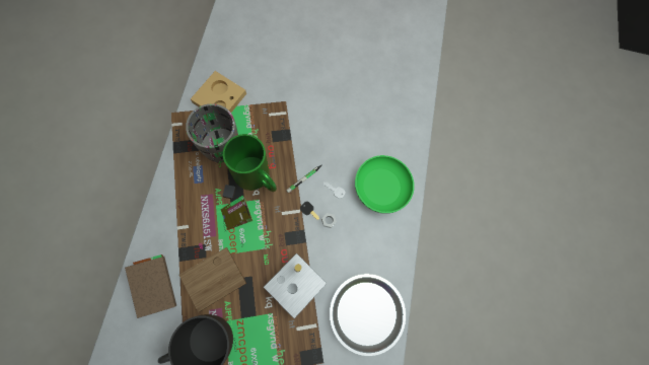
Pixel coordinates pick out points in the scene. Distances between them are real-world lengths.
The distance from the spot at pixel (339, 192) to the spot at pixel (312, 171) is 6.7 centimetres.
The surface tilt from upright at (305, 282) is 90°.
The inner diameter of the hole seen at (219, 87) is 3.4 centimetres.
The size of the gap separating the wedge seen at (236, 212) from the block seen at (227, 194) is 1.0 centimetres.
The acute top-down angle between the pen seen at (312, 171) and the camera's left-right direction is 40°.
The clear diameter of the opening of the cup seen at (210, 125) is 7.9 centimetres.
